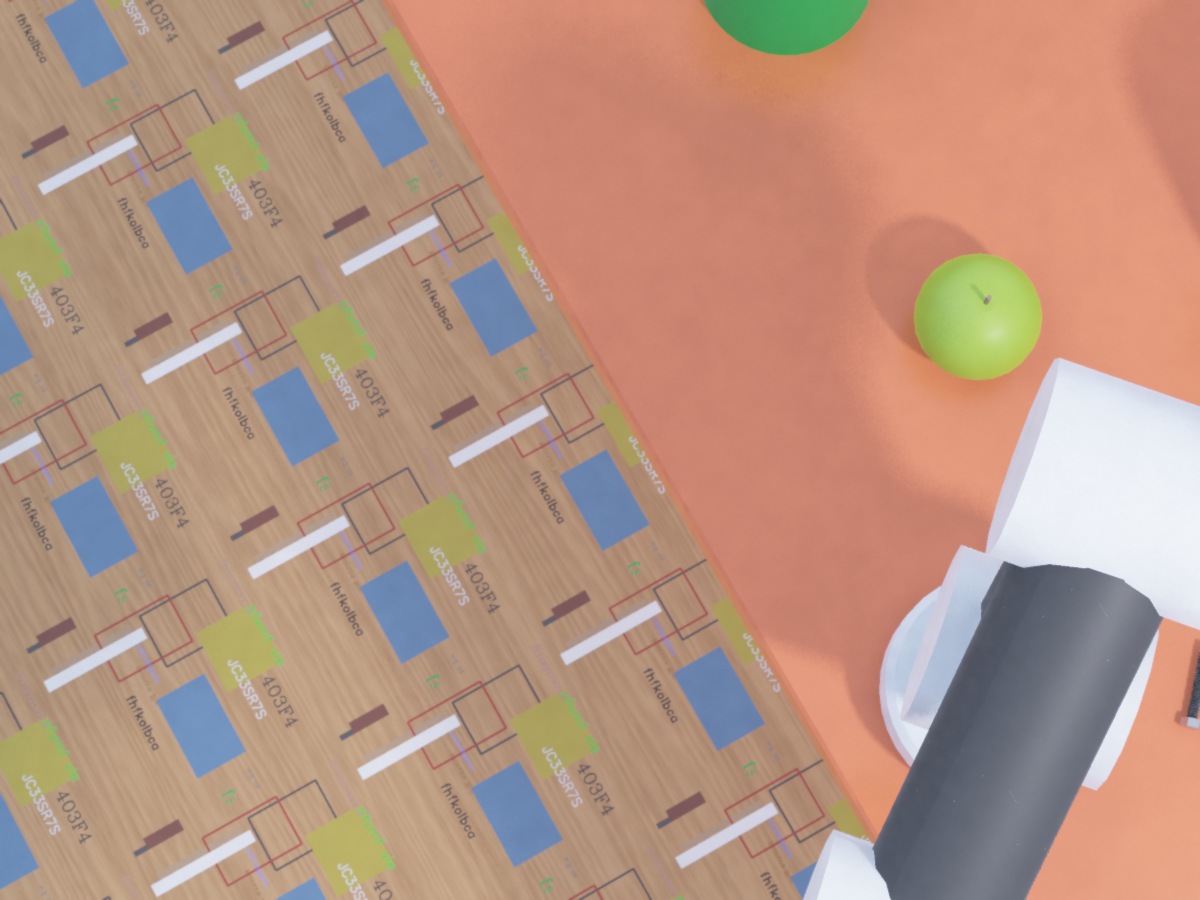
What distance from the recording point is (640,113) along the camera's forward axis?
4.311 feet

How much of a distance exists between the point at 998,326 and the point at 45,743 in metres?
0.914

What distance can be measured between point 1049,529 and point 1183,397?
1.087 ft

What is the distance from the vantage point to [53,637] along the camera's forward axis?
1.889 m

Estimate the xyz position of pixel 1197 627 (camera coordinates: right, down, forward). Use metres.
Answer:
(0.232, 0.069, 1.001)

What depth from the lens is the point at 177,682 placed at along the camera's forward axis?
1.883 m

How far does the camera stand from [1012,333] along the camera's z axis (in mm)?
1238

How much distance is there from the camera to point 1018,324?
1239 mm

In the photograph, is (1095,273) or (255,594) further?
(255,594)

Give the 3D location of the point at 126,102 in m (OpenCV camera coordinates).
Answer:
(-0.362, -0.265, 1.968)

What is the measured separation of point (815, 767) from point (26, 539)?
1.981ft

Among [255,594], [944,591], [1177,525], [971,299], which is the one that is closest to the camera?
[1177,525]

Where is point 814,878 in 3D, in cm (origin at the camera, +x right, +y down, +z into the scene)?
(9.0, 17.9, 107.5)

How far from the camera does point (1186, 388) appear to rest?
4.219 ft

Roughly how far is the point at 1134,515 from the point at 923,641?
0.221 m

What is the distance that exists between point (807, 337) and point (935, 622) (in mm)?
201

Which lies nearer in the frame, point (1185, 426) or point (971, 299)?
point (1185, 426)

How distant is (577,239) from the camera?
4.270 feet

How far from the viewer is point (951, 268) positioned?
1.250 m

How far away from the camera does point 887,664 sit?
1.229m

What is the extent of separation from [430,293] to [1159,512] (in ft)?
3.394

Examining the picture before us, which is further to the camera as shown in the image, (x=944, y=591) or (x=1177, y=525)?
(x=944, y=591)

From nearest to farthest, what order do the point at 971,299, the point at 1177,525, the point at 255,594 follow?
the point at 1177,525 < the point at 971,299 < the point at 255,594
